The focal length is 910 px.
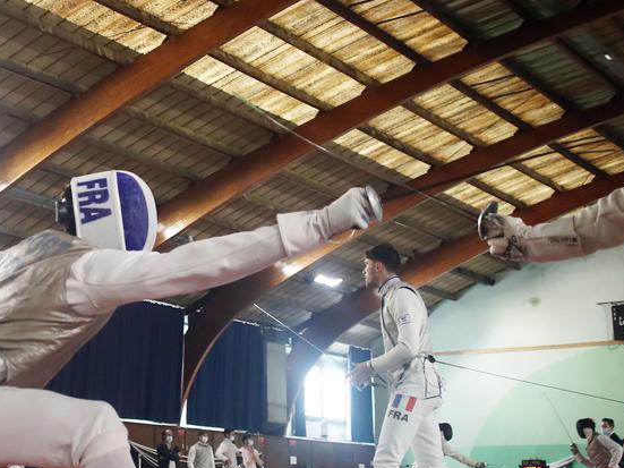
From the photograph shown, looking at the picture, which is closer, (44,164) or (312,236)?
(312,236)

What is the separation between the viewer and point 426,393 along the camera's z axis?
5.43 m

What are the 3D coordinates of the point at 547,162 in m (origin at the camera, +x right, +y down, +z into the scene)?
(4.47, -1.34, 17.27)

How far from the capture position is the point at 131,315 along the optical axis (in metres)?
17.6

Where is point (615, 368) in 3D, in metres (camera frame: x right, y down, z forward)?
(6.22, 2.76, 18.35)

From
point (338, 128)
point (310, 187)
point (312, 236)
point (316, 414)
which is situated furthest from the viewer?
point (316, 414)

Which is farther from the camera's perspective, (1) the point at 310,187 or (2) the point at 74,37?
(1) the point at 310,187

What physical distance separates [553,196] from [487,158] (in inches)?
136

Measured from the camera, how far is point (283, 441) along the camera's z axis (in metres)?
19.9

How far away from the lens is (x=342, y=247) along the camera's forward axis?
18185 mm

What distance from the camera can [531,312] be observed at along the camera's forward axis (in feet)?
65.1

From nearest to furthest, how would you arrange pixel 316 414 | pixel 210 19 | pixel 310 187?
pixel 210 19 < pixel 310 187 < pixel 316 414

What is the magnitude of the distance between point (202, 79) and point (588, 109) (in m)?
6.58

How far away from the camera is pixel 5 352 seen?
8.50 feet

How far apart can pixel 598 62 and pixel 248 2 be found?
6.11 metres

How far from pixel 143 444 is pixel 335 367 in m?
6.41

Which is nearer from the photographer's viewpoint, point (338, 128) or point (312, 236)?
point (312, 236)

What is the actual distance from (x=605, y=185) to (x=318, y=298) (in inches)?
255

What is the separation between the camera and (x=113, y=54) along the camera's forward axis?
1211 cm

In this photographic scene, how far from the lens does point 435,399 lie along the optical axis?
5514 millimetres

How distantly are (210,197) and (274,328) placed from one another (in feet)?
22.2

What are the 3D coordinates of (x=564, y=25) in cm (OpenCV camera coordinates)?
(343, -281, 1247)

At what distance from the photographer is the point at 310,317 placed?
2035cm
